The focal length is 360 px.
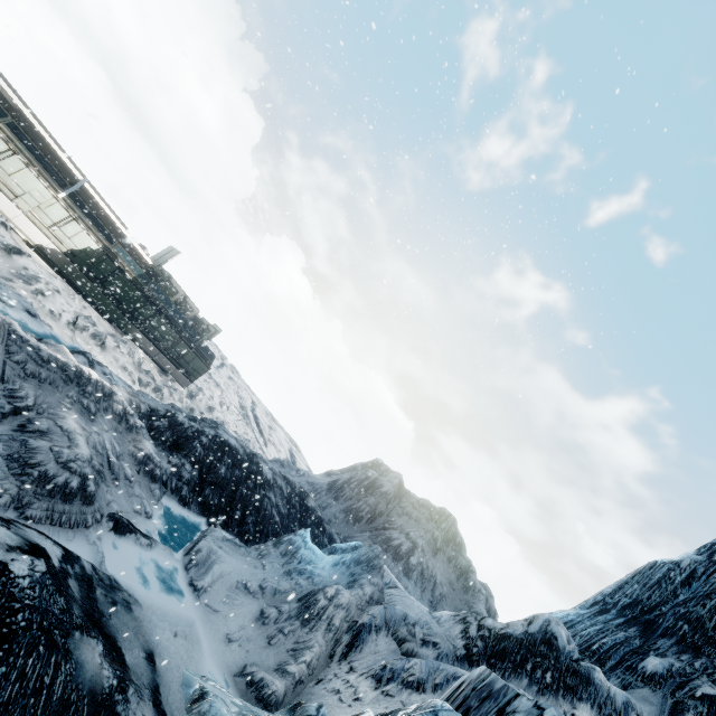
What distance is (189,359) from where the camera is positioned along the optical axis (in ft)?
91.5

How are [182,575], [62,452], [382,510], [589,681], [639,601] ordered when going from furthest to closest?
1. [382,510]
2. [639,601]
3. [589,681]
4. [182,575]
5. [62,452]

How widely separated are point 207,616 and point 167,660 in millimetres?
2862

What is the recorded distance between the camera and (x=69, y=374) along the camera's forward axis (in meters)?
10.4

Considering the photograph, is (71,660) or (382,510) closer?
(71,660)

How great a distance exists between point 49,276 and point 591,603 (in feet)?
108

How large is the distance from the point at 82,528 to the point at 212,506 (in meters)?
8.51

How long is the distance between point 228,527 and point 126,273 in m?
17.6

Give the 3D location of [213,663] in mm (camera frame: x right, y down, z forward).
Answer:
(-3620, 7645, 8945)

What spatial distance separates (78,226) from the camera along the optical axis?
2095cm

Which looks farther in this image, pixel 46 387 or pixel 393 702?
pixel 46 387

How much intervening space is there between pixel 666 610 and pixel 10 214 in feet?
122

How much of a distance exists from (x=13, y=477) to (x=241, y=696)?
23.9ft

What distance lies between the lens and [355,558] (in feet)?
46.0

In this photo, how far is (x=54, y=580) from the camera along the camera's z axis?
509 centimetres

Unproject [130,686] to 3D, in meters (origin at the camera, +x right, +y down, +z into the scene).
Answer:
(-3.60, 5.20, 5.67)

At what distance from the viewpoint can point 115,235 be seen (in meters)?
23.9

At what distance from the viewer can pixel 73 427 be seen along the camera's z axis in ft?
31.2

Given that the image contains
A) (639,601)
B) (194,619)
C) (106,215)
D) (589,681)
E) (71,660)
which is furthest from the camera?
(106,215)

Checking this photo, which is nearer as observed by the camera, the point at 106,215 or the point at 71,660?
the point at 71,660

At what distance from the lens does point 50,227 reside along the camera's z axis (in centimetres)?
2025

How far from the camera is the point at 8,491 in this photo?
7000mm

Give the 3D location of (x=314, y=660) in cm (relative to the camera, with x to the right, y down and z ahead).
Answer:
(-120, 841, 995)
